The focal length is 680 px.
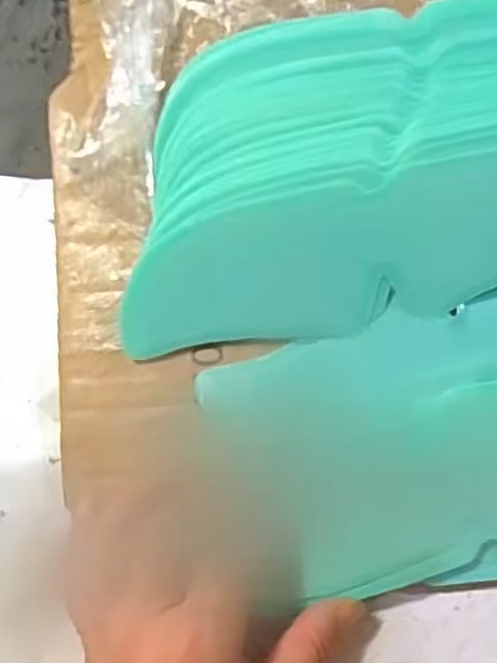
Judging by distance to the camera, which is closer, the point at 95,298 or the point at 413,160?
the point at 413,160

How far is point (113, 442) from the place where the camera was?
312mm

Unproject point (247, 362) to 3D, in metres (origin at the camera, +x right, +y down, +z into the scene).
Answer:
(0.000, 0.016, 0.319)

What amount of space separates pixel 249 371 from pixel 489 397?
0.355 ft

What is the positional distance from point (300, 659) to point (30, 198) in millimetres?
257

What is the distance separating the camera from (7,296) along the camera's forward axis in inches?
13.77

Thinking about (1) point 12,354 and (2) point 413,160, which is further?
(1) point 12,354

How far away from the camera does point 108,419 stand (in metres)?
0.32

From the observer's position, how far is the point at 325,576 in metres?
0.28

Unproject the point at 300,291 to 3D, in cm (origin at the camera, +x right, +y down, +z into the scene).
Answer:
(2.4, -1.6, 31.4)

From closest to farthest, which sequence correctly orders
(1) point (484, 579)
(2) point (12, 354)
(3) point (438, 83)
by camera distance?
(1) point (484, 579)
(3) point (438, 83)
(2) point (12, 354)

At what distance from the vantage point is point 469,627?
28.6 cm

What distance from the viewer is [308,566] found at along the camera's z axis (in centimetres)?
28.4

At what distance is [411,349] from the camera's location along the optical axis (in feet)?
1.01

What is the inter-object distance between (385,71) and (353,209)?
6.3cm

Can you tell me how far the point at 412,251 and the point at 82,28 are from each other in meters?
0.20

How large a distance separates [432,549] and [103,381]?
17.0 cm

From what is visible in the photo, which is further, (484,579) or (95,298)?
(95,298)

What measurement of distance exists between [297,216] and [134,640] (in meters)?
0.19

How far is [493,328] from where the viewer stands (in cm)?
29.5

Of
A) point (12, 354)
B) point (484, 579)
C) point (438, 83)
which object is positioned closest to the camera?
point (484, 579)

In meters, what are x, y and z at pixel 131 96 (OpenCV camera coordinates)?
(-0.050, -0.099, 0.328)

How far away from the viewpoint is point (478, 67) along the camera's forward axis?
30.8 centimetres
